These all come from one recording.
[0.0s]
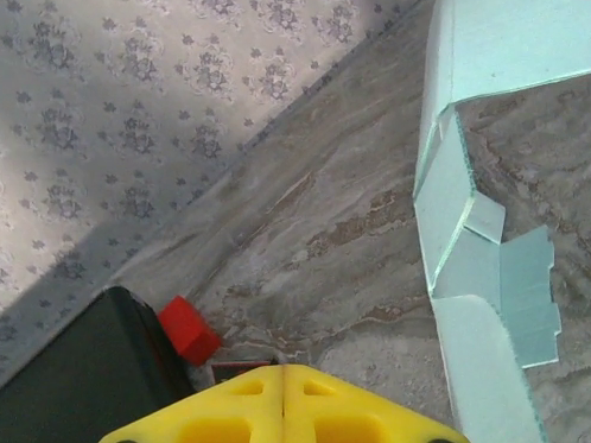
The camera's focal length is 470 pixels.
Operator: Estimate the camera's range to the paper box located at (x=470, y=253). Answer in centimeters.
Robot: 35.1
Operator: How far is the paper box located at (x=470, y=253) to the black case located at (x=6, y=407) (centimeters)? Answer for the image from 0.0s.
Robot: 41.7
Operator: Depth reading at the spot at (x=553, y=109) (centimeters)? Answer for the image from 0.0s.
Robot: 40.2
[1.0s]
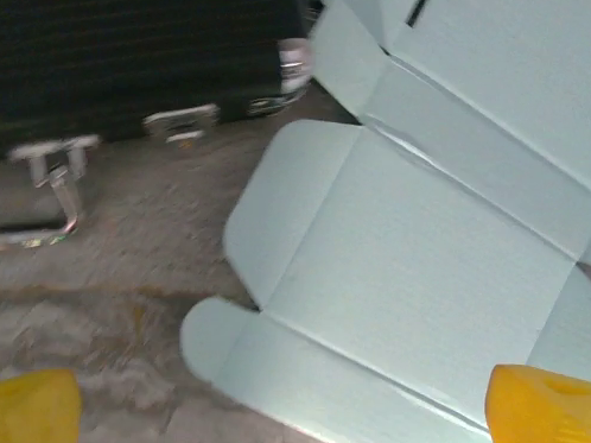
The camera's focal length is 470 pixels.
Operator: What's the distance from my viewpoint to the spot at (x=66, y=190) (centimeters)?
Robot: 18.4
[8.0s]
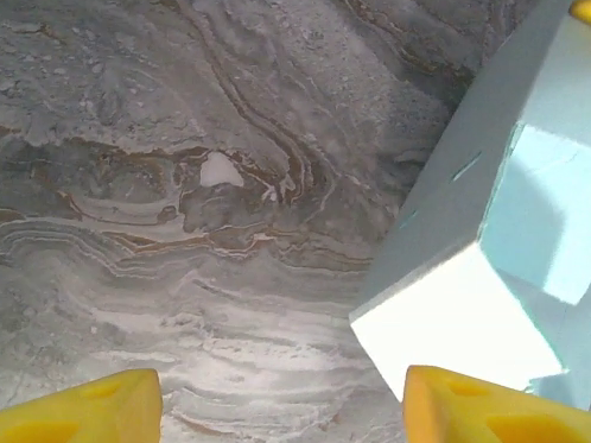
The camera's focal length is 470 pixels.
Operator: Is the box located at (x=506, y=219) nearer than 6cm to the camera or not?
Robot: no
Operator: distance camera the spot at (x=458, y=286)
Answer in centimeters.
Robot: 13.8
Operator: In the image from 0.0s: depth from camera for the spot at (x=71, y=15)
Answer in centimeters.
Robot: 45.3
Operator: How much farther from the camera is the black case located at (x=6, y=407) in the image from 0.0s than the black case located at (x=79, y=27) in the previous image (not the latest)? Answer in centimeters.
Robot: 25.5
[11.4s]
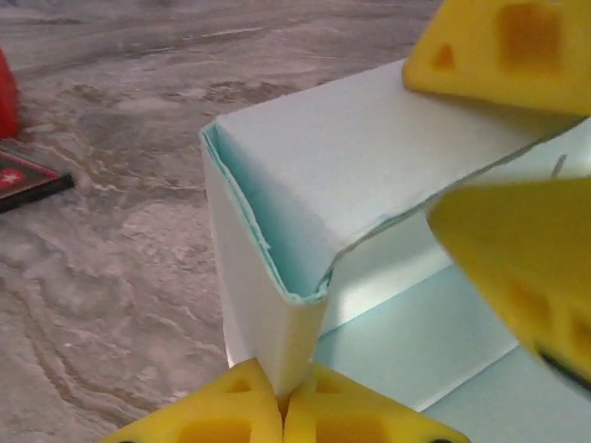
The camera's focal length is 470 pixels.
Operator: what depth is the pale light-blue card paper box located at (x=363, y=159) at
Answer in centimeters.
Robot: 7.1
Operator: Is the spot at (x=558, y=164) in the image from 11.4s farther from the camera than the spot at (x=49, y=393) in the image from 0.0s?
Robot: no
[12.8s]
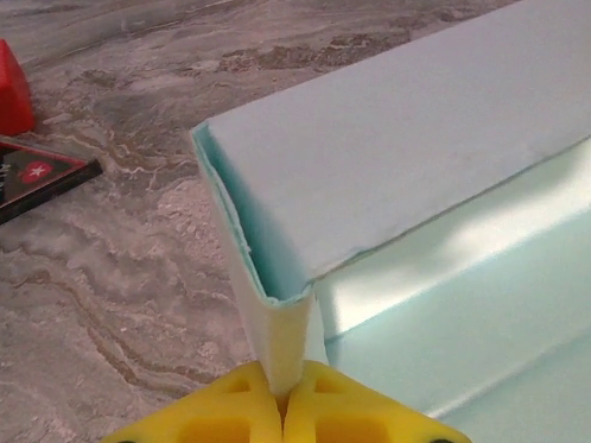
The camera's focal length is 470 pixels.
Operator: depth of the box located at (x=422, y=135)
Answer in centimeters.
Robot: 7.7
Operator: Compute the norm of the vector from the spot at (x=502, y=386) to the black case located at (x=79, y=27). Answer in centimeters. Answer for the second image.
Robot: 15.6
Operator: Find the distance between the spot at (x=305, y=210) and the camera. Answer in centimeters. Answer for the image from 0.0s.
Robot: 47.4
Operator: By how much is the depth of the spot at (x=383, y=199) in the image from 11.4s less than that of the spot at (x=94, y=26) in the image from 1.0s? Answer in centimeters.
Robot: 8.3
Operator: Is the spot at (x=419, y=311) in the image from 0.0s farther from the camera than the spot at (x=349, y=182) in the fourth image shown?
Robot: yes
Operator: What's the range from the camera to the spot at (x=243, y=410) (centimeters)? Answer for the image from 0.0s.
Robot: 7.2
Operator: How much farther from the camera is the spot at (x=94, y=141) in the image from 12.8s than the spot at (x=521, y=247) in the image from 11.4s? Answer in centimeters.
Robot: 16.4
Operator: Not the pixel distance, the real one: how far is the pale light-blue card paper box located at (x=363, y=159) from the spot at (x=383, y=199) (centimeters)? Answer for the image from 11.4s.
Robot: 0.9
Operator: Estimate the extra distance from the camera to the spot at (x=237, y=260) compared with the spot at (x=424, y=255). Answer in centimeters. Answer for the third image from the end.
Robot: 5.9
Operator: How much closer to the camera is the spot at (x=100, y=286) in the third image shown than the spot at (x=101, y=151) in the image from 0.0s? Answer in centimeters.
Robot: 34.3
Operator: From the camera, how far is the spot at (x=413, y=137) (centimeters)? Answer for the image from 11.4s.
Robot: 7.5
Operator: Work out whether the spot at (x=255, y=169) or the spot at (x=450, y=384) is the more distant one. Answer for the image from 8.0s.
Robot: spot at (x=255, y=169)
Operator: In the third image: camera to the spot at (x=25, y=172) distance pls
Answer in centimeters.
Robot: 18.2
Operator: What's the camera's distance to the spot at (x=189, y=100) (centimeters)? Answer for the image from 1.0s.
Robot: 16.3
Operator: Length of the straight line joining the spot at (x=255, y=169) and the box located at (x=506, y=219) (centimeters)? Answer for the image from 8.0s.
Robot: 12.4
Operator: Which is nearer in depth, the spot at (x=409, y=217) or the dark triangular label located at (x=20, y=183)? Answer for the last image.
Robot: spot at (x=409, y=217)
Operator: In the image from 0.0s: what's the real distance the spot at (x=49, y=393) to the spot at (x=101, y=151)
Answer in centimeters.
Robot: 26.9
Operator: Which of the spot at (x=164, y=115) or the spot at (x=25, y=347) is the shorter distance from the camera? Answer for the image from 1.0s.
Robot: spot at (x=164, y=115)
